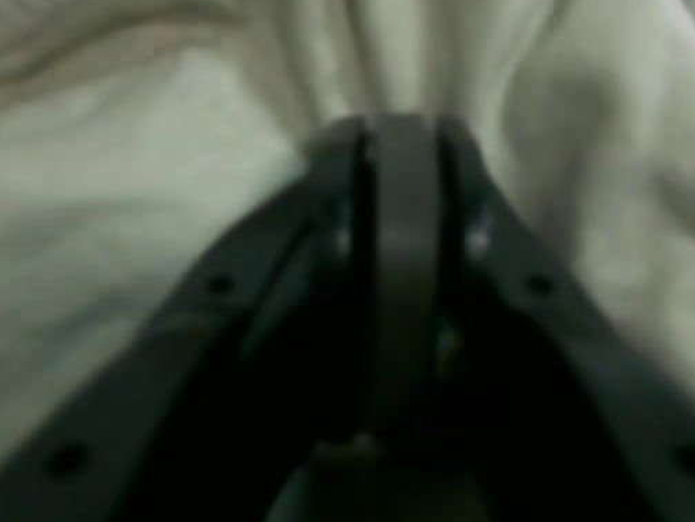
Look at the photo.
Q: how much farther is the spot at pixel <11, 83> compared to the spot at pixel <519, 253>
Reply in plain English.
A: Roughly 0.054 meters farther from the camera.
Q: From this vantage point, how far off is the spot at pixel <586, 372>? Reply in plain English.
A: Close to 0.071 meters.
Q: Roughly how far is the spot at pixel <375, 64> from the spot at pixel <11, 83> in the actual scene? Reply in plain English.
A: I'd say 0.069 meters.
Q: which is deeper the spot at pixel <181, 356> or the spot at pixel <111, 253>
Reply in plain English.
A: The spot at pixel <111, 253> is the farther one.
